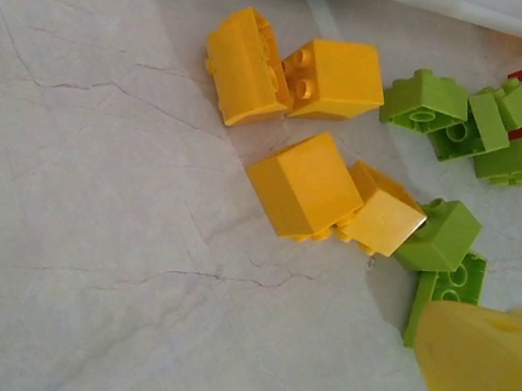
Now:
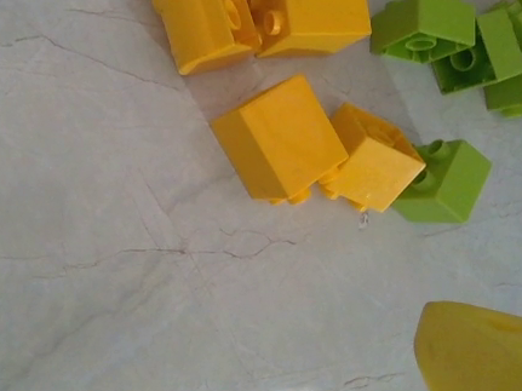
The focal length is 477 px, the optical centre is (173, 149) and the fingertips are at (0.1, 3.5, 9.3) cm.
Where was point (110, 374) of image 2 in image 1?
[150, 381]
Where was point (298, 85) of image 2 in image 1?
[324, 140]
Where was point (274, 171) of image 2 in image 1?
[302, 209]
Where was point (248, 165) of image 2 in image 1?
[277, 205]
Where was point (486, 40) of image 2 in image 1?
[476, 117]
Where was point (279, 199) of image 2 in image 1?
[303, 235]
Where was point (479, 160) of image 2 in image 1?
[470, 218]
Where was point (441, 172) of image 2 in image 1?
[438, 224]
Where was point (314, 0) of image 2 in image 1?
[339, 73]
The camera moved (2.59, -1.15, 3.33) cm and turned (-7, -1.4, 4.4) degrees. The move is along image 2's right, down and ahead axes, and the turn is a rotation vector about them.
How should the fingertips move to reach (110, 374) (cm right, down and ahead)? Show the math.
Match in image 1: (150, 381)
Lens distortion: small
With the camera's turn undone = (150, 381) rotated by (7, 1.4, -4.4) degrees = (177, 313)
Disparity in x = 177 - 110 = 67 px
Pixels from centre = 177 - 173 = 4 px
Depth = (focal length * move right - pixels from centre * move ahead) / disparity = (477 * 2.59 - 4 * 3.33) / 67 = (1235.43 - 13.32) / 67 = 1222.11 / 67 = 18.2 cm
Right of the camera = (x - centre x) * depth / focal length = (110 - 173) * 18.2 / 477 = -2.4 cm
Down from the camera = (y - centre y) * depth / focal length = (374 - 149) * 18.2 / 477 = 8.6 cm
From the fingertips = (right, down, depth) - fingertips = (-2.4, 8.6, 18.2) - (0.1, 3.5, 9.3) = (-2.5, 5.1, 8.9) cm
Between the fingers? no
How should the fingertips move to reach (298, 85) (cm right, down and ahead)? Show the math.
Match in image 1: (324, 140)
Lens distortion: small
With the camera's turn undone = (324, 140) rotated by (7, 1.4, -4.4) degrees = (335, 69)
Disparity in x = 335 - 298 = 37 px
Pixels from centre = 335 - 173 = 162 px
Depth = (focal length * move right - pixels from centre * move ahead) / disparity = (477 * 2.59 - 162 * 3.33) / 37 = (1235.43 - 539.46) / 37 = 695.97 / 37 = 18.8 cm
Right of the camera = (x - centre x) * depth / focal length = (298 - 173) * 18.8 / 477 = 4.9 cm
Down from the camera = (y - centre y) * depth / focal length = (85 - 149) * 18.8 / 477 = -2.5 cm
From the fingertips = (right, down, depth) - fingertips = (4.9, -2.5, 18.8) - (0.1, 3.5, 9.3) = (4.8, -6.0, 9.5) cm
Between the fingers? no
